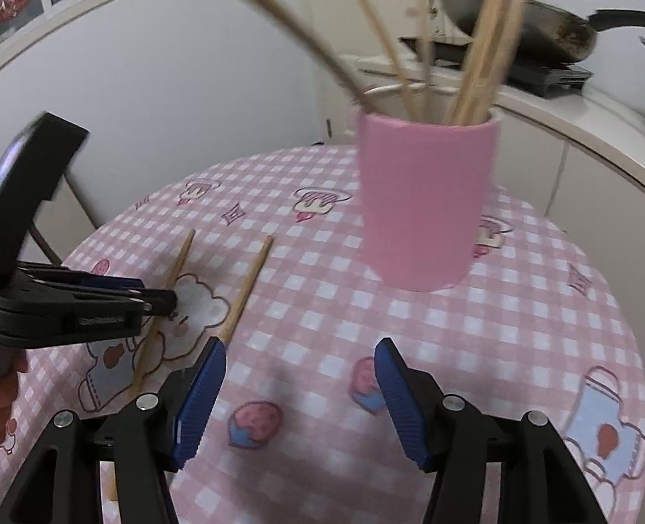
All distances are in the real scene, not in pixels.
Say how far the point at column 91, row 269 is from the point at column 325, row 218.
25 cm
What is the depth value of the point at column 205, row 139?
140 cm
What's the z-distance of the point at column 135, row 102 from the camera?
109 cm
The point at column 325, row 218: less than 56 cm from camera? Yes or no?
Yes
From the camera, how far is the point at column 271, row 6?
8 cm
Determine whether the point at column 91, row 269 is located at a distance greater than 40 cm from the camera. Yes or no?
No
